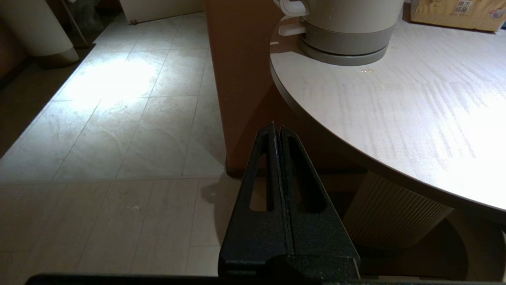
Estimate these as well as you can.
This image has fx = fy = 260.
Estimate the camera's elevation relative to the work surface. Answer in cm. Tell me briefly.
It's 20.5 cm up.

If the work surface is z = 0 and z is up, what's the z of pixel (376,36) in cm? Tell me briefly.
It's 3.9 cm up.

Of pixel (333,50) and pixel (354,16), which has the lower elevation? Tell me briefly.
Pixel (333,50) is lower.

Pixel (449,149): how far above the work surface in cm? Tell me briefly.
It's 0.0 cm up.

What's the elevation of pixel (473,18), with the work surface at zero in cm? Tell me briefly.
Its height is 1.9 cm.

